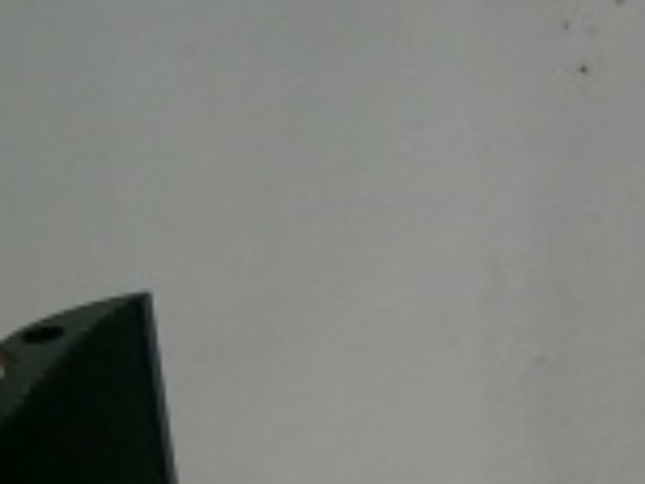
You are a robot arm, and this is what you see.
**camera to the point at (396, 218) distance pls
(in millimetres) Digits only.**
271

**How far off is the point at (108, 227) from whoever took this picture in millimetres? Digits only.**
285

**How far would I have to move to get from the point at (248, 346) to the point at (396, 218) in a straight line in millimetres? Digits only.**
60

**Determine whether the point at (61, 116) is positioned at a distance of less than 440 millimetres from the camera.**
Yes

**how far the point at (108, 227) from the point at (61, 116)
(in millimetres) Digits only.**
33

